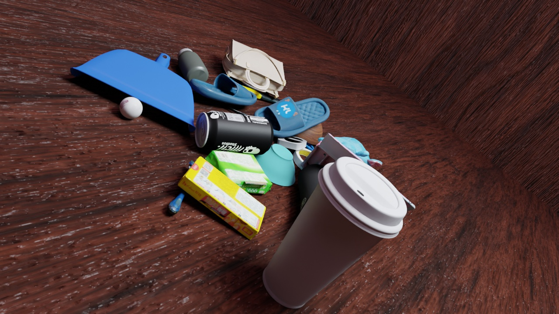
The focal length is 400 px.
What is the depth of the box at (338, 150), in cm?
87.6
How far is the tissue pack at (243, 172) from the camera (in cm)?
77.6
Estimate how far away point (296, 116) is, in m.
0.999
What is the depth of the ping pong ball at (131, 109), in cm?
74.1
